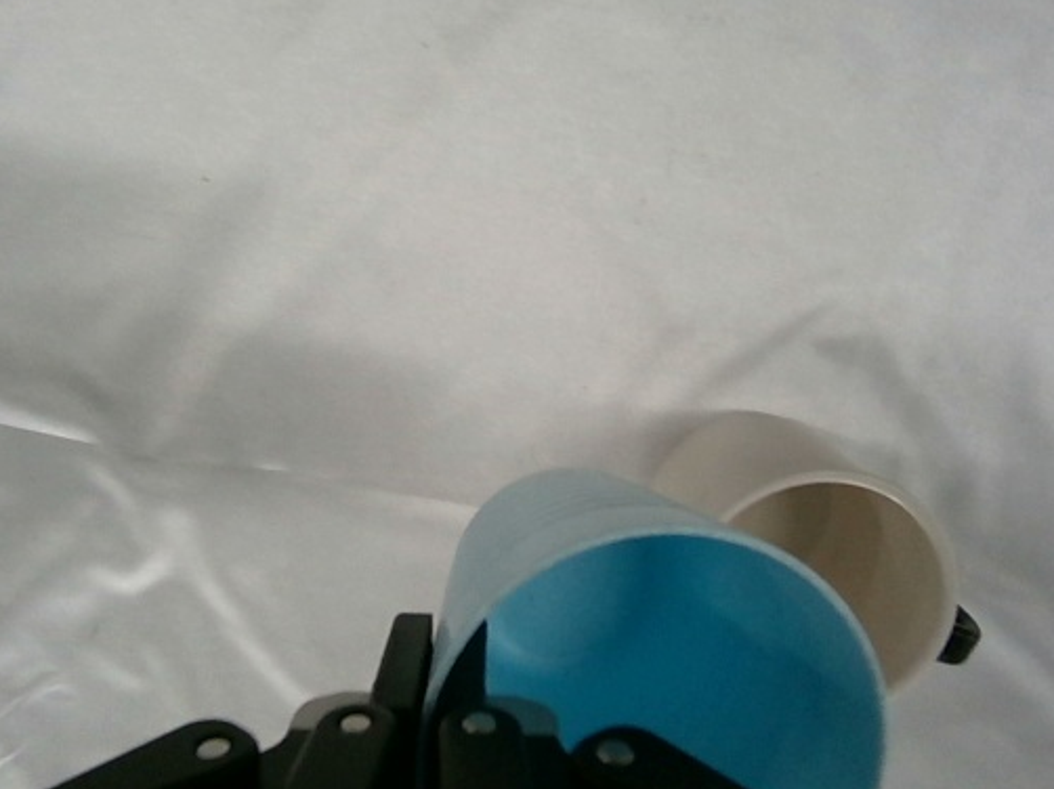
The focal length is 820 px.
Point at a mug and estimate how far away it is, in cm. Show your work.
Location: (840, 538)
Edges: (702, 428), (946, 637)
Apparent size = sqrt((946 - 702)**2 + (637 - 428)**2) = 321 px
Physical size ~ 11.7 cm
Distance = focal length * physical size / apparent size = 820 * 11.7 / 321 = 29.9 cm
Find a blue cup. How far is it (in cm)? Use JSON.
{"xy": [651, 672], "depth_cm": 20.0}
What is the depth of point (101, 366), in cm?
34.4
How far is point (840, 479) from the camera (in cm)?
25.9
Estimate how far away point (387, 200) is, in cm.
32.7
